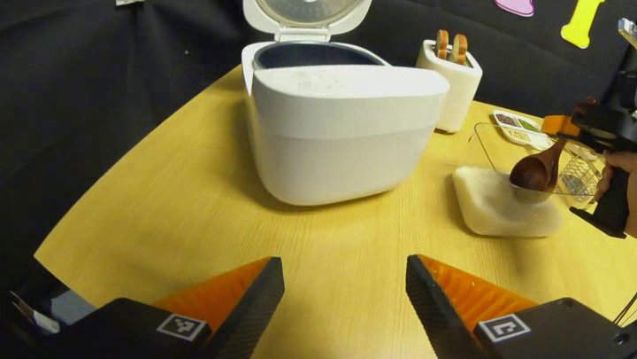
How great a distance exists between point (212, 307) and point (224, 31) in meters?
0.840

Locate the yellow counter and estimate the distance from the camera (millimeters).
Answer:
[172, 207], 340 millimeters

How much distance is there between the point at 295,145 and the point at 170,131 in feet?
1.054

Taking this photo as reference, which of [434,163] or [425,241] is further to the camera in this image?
[434,163]

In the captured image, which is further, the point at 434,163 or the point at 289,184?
the point at 434,163

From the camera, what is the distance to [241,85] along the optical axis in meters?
0.626

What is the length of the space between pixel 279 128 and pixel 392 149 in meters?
0.131

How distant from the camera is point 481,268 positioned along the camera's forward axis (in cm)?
30.8

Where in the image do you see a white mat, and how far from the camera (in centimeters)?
[503,207], 33.4 centimeters

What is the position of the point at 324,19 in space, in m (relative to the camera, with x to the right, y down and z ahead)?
(0.005, -0.324, 0.434)

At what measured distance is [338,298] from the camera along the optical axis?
27.7cm

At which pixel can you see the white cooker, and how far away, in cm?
(340, 132), 26.5 cm

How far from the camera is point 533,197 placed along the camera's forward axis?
0.348 m

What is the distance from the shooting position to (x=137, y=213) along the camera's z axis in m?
0.323

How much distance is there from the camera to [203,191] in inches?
14.60

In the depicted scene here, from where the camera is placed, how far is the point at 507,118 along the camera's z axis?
2.024 feet

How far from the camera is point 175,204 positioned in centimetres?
34.6

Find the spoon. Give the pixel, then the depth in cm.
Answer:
(539, 167), 33.9 cm

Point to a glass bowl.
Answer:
(495, 150)

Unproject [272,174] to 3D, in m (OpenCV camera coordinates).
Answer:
(-0.053, -0.006, 0.320)

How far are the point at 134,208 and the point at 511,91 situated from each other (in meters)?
1.014
